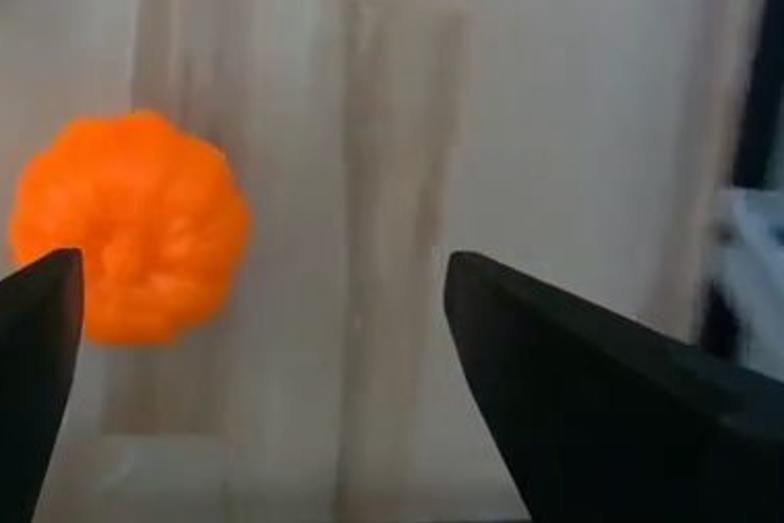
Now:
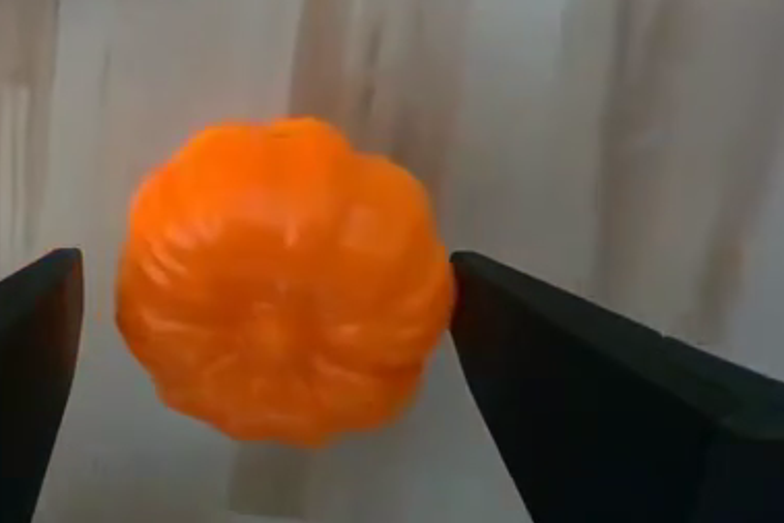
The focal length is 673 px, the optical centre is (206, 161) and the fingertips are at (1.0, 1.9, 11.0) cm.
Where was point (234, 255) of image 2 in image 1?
[100, 203]
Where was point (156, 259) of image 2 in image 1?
[45, 211]
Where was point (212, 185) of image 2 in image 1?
[79, 160]
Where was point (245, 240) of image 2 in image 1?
[107, 193]
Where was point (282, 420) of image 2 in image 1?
[139, 322]
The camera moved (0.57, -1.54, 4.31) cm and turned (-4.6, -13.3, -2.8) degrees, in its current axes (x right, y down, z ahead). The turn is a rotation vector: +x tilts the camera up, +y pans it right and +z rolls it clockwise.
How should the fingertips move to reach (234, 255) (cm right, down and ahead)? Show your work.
In image 1: (100, 203)
Lens distortion: small
Without the rotation = (100, 203) rotated by (4.6, 13.3, 2.8) degrees = (257, 147)
Disparity in y = 147 - 255 = -108 px
Pixels from centre = 147 - 161 = -14 px
Depth = (focal length * move down - pixels from centre * move ahead) / disparity = (673 * (-1.54) - (-14) * 4.31) / (-108) = (-1036.42 - (-60.34)) / (-108) = -976.08 / (-108) = 9.0 cm
Right of the camera = (x - centre x) * depth / focal length = (234 - 206) * 9.0 / 673 = 0.4 cm
Down from the camera = (y - centre y) * depth / focal length = (255 - 161) * 9.0 / 673 = 1.3 cm
From the fingertips = (right, down, depth) - fingertips = (0.4, 1.3, 9.0) - (1.0, 1.9, 11.0) = (-0.6, -0.6, -2.0) cm
If I closed now, would that point be between the fingertips? maybe
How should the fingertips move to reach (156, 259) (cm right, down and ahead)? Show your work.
In image 1: (45, 211)
Lens distortion: small
Without the rotation = (45, 211) rotated by (4.6, 13.3, 2.8) degrees = (204, 152)
Disparity in y = 152 - 259 = -107 px
Pixels from centre = 152 - 161 = -9 px
Depth = (focal length * move down - pixels from centre * move ahead) / disparity = (673 * (-1.54) - (-9) * 4.31) / (-107) = (-1036.42 - (-38.79)) / (-107) = -997.63 / (-107) = 9.3 cm
Right of the camera = (x - centre x) * depth / focal length = (156 - 206) * 9.3 / 673 = -0.7 cm
Down from the camera = (y - centre y) * depth / focal length = (259 - 161) * 9.3 / 673 = 1.4 cm
From the fingertips = (right, down, depth) - fingertips = (-0.7, 1.4, 9.3) - (1.0, 1.9, 11.0) = (-1.7, -0.5, -1.7) cm
If I closed now, would that point be between the fingertips? maybe
